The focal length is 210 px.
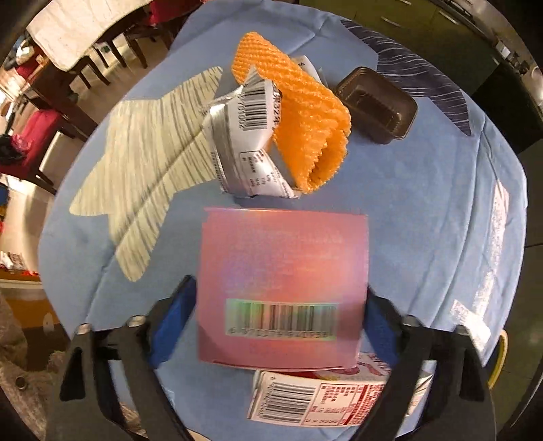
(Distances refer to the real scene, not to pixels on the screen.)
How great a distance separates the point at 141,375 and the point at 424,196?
0.21 m

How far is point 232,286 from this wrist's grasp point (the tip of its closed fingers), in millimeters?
46

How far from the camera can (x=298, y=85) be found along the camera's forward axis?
8.6 cm

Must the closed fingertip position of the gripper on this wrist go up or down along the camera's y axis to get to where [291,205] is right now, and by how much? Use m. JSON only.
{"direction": "up", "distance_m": 0.050}

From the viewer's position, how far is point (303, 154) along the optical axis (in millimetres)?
99

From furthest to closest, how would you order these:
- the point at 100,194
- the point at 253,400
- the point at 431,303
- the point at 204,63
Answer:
the point at 204,63
the point at 100,194
the point at 431,303
the point at 253,400

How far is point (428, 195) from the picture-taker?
0.14m

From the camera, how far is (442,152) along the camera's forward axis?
5.97 inches

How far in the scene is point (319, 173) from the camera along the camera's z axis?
0.12m

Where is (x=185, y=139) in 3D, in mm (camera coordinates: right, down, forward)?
(-74, -74, 162)

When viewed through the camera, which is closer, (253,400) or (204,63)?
(253,400)

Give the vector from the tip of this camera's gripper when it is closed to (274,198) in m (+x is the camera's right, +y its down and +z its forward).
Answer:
(0.002, -0.055, 0.020)

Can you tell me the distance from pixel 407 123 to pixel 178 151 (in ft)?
0.64

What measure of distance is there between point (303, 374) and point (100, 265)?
7.37 inches

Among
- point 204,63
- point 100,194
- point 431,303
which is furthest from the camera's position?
point 204,63

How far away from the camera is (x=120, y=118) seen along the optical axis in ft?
0.57

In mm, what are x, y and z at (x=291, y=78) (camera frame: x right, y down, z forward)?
(11, -74, 87)

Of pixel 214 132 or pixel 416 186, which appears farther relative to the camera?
pixel 416 186

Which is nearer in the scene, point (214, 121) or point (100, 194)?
point (214, 121)

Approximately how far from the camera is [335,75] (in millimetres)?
170

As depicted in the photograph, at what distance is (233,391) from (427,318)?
171 millimetres

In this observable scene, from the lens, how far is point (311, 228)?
3.59 inches

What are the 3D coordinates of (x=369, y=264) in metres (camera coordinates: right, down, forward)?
(0.073, 0.029, 0.138)

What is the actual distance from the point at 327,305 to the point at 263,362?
0.130 feet

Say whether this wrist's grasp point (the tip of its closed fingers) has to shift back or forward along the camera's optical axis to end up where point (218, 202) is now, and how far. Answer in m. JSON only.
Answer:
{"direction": "forward", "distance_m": 0.021}

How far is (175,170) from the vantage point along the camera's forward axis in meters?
0.16

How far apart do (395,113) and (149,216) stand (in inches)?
9.60
